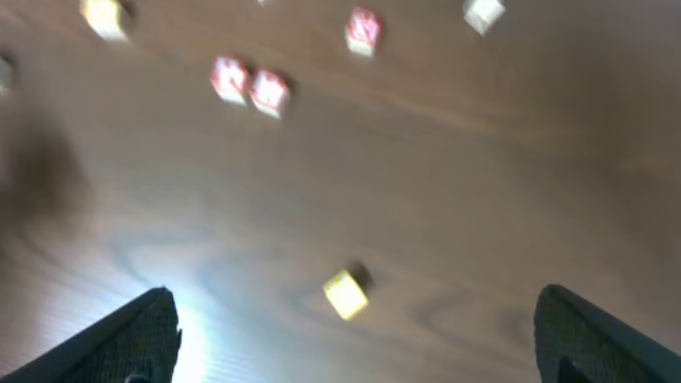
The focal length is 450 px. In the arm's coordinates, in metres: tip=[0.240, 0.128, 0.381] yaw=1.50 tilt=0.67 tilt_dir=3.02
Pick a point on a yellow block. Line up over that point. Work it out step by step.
Yellow block: at (346, 295)
Spot straight below the gripper: (335, 277)
Offset right in the picture ≈ 0.010 m
Offset up in the picture ≈ -0.017 m
Picture right, in the arm's axes = (cos(yaw), sin(yaw)) = (cos(1.50), sin(1.50)) = (0.071, 0.997)
Picture up, in the arm's axes = (-sin(yaw), cos(yaw)) = (-0.997, 0.071)
Move = offset right × picture right + offset up × picture up = 0.010 × (0.071, 0.997) + (-0.017) × (-0.997, 0.071) = (0.018, 0.009) m
Goal = tip + move = (0.240, 0.128) + (0.018, 0.009) = (0.258, 0.137) m
Length of the move = √(0.018² + 0.009²) = 0.02012 m
Lined up before the move (within 0.02 m)? 0.02012 ≥ 0.02, so no
